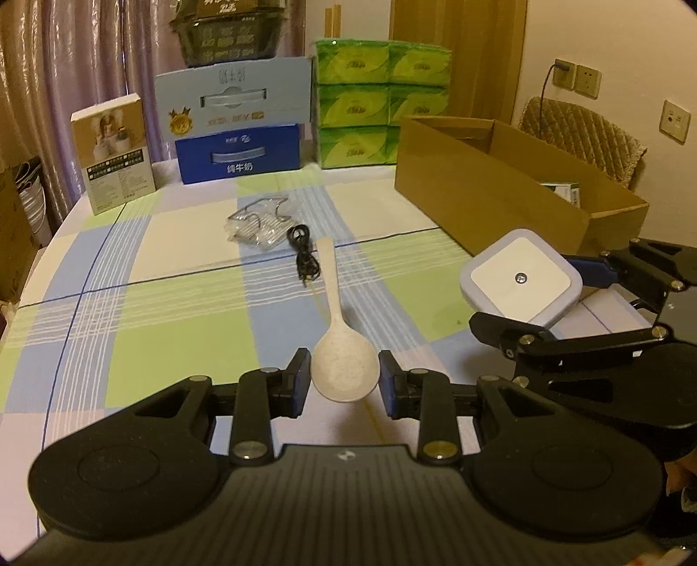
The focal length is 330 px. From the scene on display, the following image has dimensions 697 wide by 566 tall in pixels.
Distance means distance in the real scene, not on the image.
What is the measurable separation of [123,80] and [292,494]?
158.4cm

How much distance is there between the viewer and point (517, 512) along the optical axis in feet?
0.126

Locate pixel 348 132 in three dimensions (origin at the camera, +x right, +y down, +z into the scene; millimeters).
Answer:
(4, -266, 550)

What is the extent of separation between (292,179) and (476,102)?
0.675m

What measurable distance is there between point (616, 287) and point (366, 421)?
40.0 centimetres

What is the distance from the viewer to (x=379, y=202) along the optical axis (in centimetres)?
49.0

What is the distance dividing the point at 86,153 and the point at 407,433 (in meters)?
0.591

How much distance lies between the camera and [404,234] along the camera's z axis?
1.388 feet

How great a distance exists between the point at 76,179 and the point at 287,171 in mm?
1298

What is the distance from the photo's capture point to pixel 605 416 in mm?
70

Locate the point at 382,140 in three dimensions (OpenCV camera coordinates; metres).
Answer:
(0.070, -0.262, 0.577)

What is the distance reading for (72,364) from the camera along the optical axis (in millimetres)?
227

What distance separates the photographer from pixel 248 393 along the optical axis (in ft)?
0.280

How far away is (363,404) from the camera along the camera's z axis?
23.0cm

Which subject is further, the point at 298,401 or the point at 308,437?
the point at 308,437

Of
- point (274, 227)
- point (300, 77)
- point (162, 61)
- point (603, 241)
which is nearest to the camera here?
point (603, 241)

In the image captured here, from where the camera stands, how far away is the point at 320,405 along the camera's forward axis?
0.751ft

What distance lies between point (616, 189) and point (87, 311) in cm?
69.3

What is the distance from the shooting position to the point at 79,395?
203 mm

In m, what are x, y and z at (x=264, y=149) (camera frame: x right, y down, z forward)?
(-0.146, -0.230, 0.538)

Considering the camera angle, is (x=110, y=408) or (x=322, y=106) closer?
(x=110, y=408)

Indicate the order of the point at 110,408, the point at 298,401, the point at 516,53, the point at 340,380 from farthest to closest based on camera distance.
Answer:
1. the point at 516,53
2. the point at 110,408
3. the point at 340,380
4. the point at 298,401

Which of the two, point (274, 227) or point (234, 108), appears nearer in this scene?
point (274, 227)
